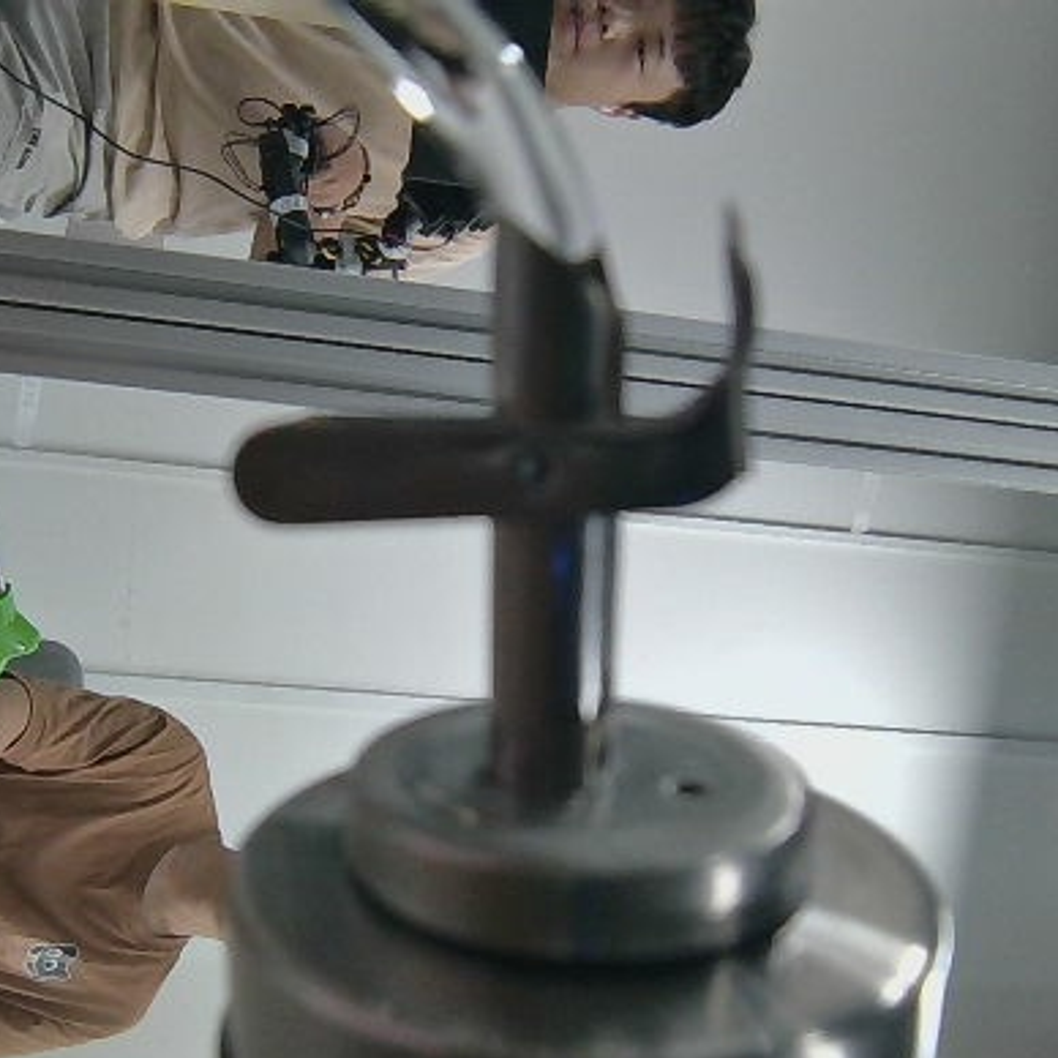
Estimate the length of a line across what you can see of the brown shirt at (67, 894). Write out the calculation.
True size ≈ 49.0 cm
Edge pixels: (8, 1054), (139, 702)
Apparent size = √((139 − 8)² + (1054 − 702)²) = 376 px
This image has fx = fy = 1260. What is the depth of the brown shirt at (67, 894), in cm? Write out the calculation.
Depth = focal length × true size ÷ apparent size = 1260 × 49.0 ÷ 376 = 164.2 cm
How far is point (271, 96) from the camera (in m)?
1.592
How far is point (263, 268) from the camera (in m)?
0.553
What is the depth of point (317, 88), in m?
1.615
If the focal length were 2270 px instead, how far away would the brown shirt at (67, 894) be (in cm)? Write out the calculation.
Depth = focal length × true size ÷ apparent size = 2270 × 49.0 ÷ 376 = 295.8 cm
